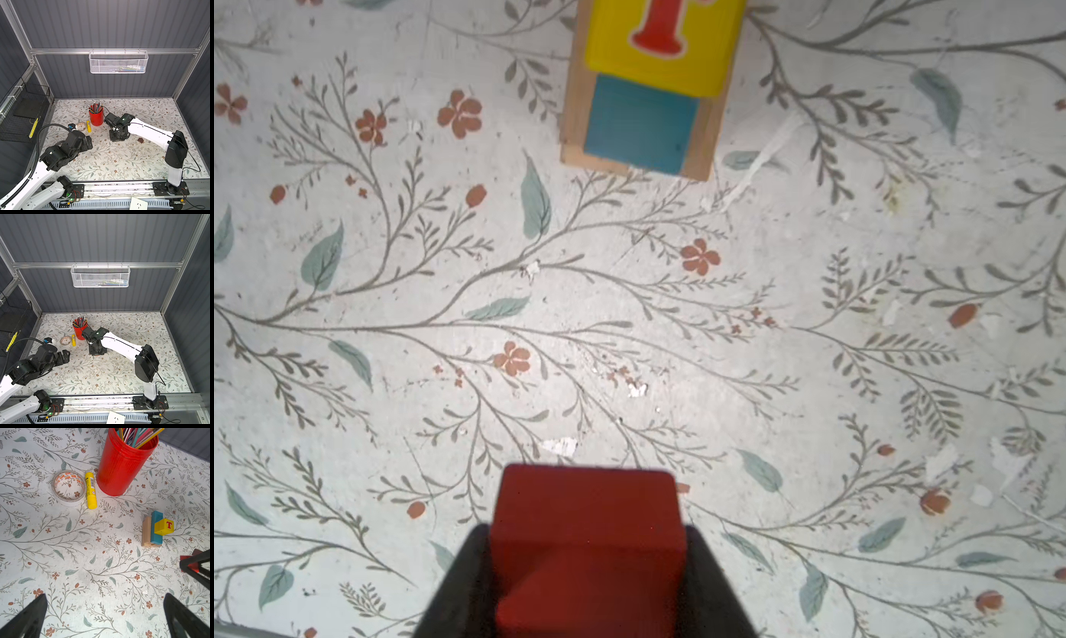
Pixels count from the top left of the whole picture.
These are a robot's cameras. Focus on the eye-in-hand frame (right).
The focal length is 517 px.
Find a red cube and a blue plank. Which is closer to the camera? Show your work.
Red cube: pixel (586, 576), depth ≈ 8.1 cm
Blue plank: pixel (643, 128), depth ≈ 14.8 cm
Comparison: 8.1 < 14.8
Closer to the camera: red cube
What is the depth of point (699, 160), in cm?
16.2
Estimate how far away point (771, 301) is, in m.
0.204
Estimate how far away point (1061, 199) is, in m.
0.183
